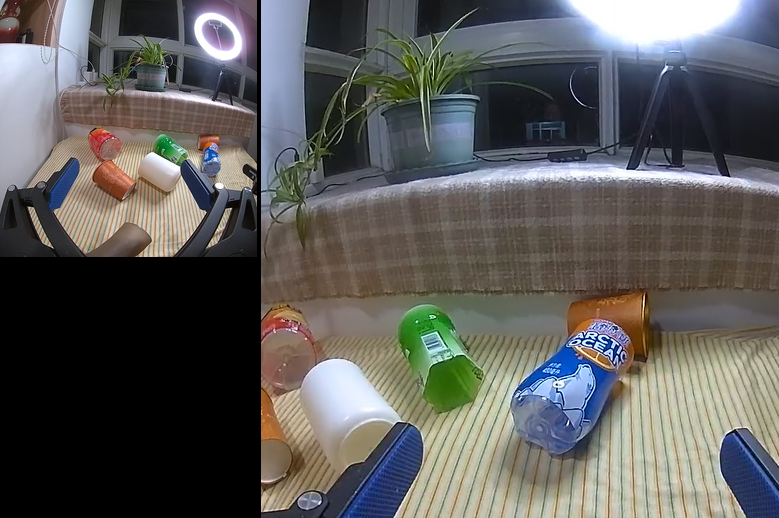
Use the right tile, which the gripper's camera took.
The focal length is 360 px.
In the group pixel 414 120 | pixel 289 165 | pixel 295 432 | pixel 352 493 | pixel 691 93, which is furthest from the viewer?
pixel 289 165

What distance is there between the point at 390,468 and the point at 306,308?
18.63 inches

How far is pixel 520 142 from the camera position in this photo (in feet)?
3.69

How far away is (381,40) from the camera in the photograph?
0.96 m

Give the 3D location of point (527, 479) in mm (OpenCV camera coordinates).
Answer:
(2, 159, 226)

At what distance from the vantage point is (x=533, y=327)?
1.371 feet

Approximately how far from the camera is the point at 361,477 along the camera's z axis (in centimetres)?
7.2

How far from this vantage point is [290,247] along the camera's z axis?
42.5 centimetres

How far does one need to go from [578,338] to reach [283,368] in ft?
1.09

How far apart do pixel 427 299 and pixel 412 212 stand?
106 millimetres

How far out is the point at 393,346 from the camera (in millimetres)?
420

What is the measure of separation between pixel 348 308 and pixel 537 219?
281 millimetres

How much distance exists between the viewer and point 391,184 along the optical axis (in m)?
0.45

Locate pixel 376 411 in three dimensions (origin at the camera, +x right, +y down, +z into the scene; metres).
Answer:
(-0.104, 0.102, 0.223)

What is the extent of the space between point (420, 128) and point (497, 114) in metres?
0.71

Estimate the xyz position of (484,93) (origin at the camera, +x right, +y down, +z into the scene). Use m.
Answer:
(-0.128, -0.535, 1.074)

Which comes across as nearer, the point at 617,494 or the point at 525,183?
the point at 617,494

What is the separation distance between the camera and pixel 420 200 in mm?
384

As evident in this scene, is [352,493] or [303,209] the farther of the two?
[303,209]

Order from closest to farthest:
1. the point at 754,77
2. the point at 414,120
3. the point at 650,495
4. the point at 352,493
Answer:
the point at 352,493, the point at 650,495, the point at 414,120, the point at 754,77

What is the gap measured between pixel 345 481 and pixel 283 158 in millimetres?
756

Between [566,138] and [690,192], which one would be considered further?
[566,138]

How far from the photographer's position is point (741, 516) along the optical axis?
0.16 meters
